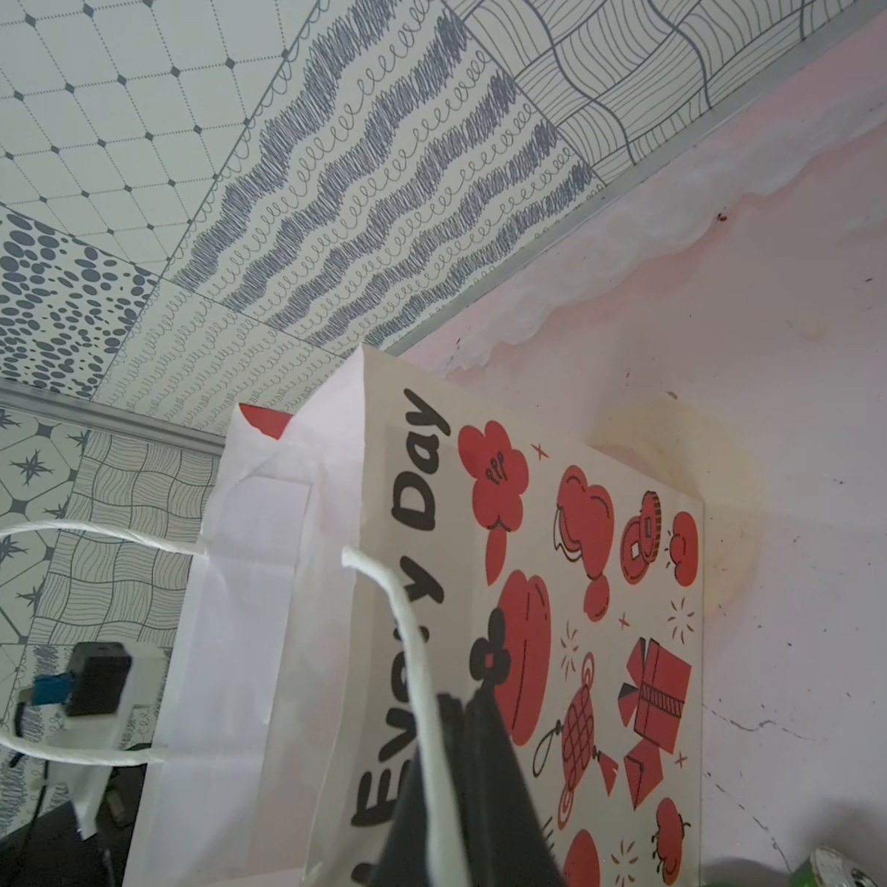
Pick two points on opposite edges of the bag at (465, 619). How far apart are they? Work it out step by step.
Real size: about 27.8 cm
Opposite edges: (182, 616), (699, 622)
Apparent size = sqrt((699 - 182)^2 + (622 - 616)^2) = 517 px
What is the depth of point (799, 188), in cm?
33.0
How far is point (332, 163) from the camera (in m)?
0.45
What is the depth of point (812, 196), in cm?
32.3
